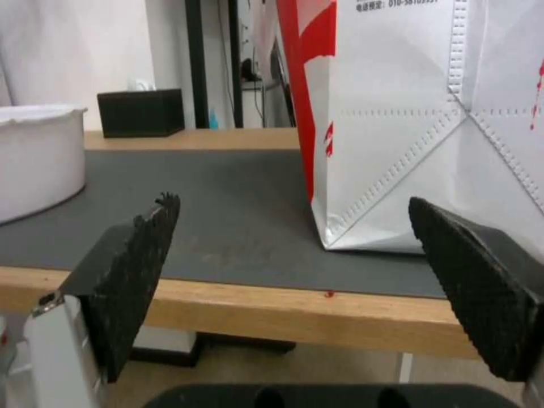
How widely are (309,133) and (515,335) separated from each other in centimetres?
21.3

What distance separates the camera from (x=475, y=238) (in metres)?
0.088

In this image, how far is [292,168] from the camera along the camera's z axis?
502mm

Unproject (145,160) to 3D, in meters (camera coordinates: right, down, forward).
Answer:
(-0.272, -0.069, 0.589)

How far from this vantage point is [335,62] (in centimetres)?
23.4

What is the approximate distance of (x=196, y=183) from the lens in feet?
1.496

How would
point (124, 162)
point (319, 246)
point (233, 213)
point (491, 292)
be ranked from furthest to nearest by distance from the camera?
point (124, 162), point (233, 213), point (319, 246), point (491, 292)

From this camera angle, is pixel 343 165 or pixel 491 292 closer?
pixel 491 292

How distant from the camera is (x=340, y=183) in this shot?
0.256 m

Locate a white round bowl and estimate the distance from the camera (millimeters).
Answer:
(34, 160), 344 millimeters

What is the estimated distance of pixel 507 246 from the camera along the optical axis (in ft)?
0.278

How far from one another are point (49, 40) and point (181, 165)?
724 millimetres

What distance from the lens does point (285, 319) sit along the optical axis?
231 mm

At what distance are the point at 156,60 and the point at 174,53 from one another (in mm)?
119

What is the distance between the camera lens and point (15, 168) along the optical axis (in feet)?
1.073

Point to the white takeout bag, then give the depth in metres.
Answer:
[430,126], 0.224 metres

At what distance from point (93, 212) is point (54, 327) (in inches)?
14.82

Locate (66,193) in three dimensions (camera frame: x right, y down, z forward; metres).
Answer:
(-0.307, -0.010, 0.408)
